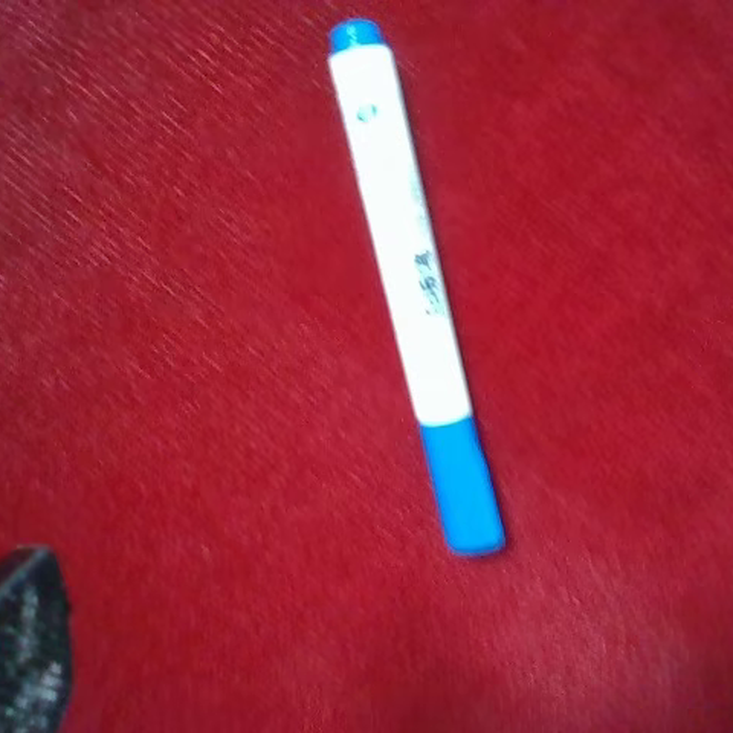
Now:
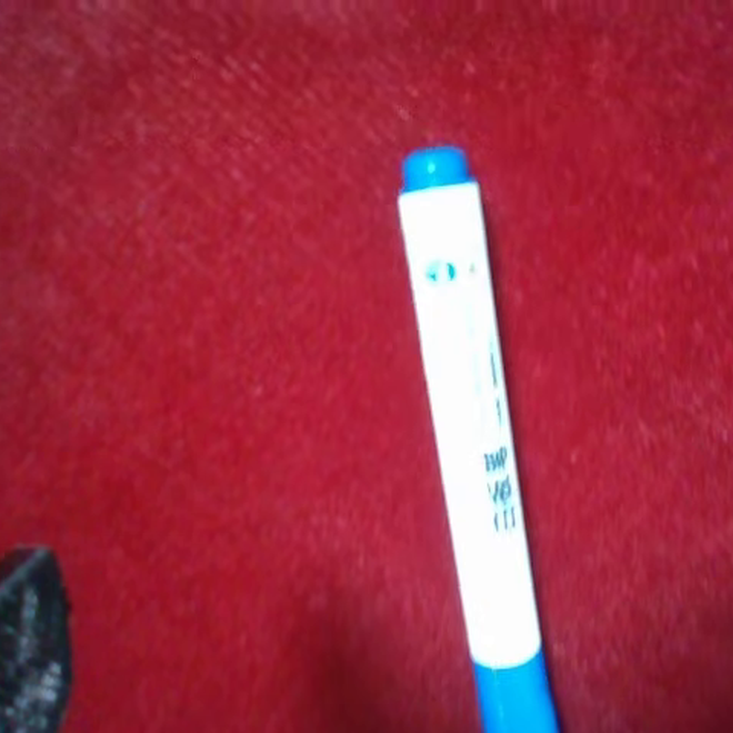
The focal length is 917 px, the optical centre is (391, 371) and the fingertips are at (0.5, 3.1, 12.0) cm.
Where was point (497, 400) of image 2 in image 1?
[419, 215]
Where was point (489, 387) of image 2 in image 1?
[412, 204]
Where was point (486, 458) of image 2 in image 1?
[416, 258]
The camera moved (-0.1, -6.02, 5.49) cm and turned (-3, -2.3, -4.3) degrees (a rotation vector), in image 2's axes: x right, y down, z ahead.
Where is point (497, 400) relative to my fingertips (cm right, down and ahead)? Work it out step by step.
Same point in image 1: (419, 215)
Lens distortion: small
With the camera's turn undone = (419, 215) rotated by (3, 2.3, 4.3) degrees = (470, 169)
Disparity in y = 169 − 400 = -231 px
Pixels from centre = 169 − 371 = -202 px
Depth = (focal length × move down − pixels from centre × move ahead) / disparity = (917 × (-6.02) − (-202) × 5.49) / (-231) = (-5520.34 − (-1108.98)) / (-231) = -4411.36 / (-231) = 19.1 cm
Right of the camera = (x − centre x) × depth / focal length = (497 − 391) × 19.1 / 917 = 2.2 cm
Down from the camera = (y − centre y) × depth / focal length = (400 − 371) × 19.1 / 917 = 0.6 cm
From the fingertips = (right, down, depth) − fingertips = (2.2, 0.6, 19.1) − (0.5, 3.1, 12.0) = (1.7, -2.5, 7.1) cm
Between the fingers? no
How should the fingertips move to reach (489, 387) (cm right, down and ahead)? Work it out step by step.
Same point in image 1: (412, 204)
Lens distortion: small
With the camera's turn undone = (412, 204) rotated by (3, 2.3, 4.3) degrees = (464, 157)
Disparity in y = 157 − 387 = -230 px
Pixels from centre = 157 − 371 = -214 px
Depth = (focal length × move down − pixels from centre × move ahead) / disparity = (917 × (-6.02) − (-214) × 5.49) / (-230) = (-5520.34 − (-1174.86)) / (-230) = -4345.48 / (-230) = 18.9 cm
Right of the camera = (x − centre x) × depth / focal length = (489 − 391) × 18.9 / 917 = 2.0 cm
Down from the camera = (y − centre y) × depth / focal length = (387 − 371) × 18.9 / 917 = 0.3 cm
From the fingertips = (right, down, depth) − fingertips = (2.0, 0.3, 18.9) − (0.5, 3.1, 12.0) = (1.5, -2.8, 6.9) cm
Between the fingers? no
